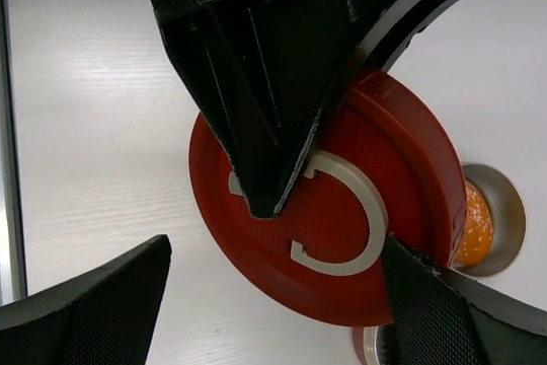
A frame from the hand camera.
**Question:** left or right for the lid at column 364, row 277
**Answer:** Right.

